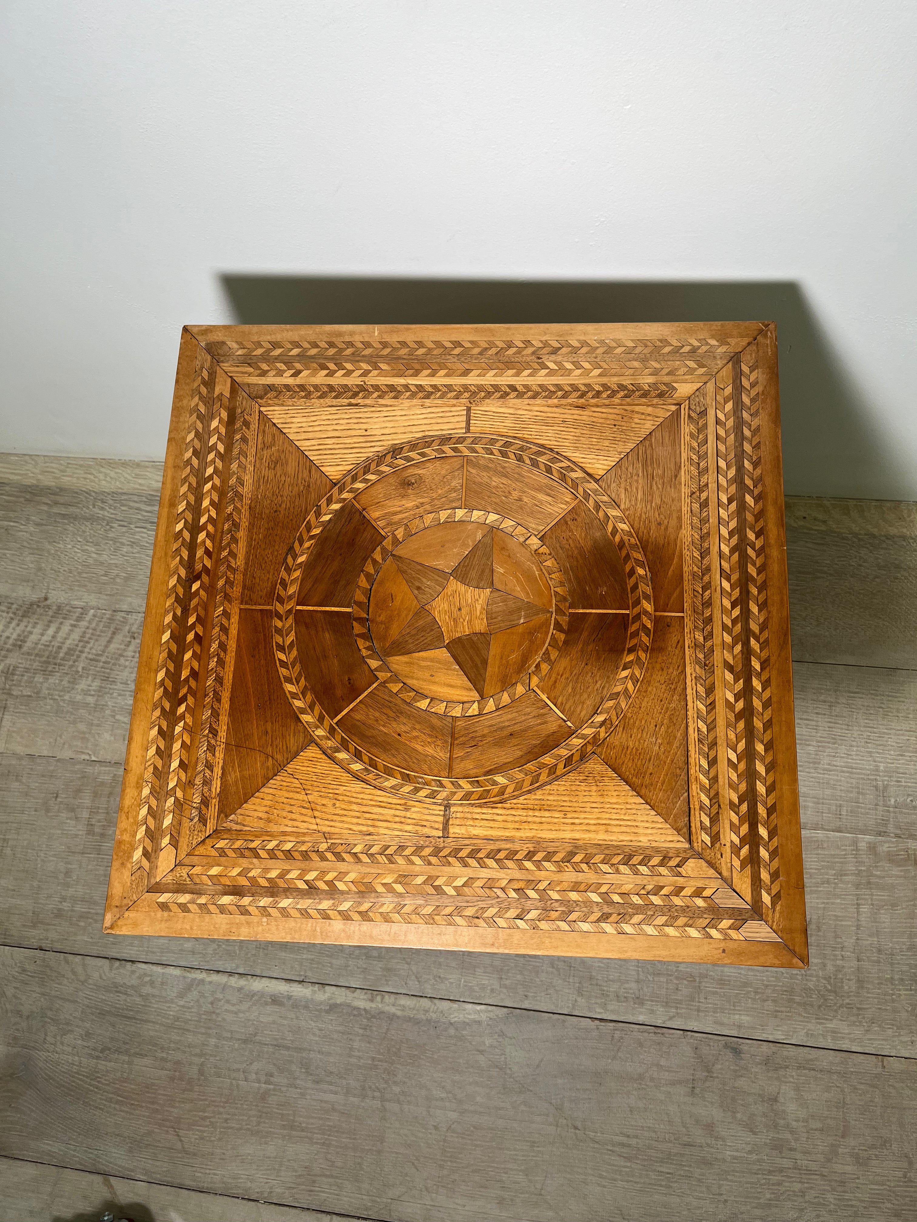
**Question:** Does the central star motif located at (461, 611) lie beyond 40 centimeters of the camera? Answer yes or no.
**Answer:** Yes.

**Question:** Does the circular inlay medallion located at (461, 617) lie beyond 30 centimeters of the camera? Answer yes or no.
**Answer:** Yes.

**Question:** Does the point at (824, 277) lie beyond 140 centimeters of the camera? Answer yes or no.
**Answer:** No.

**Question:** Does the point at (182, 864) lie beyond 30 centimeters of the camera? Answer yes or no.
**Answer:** Yes.

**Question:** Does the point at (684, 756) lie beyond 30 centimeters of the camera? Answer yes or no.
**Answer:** Yes.

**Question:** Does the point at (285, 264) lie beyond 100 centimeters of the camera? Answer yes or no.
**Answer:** No.

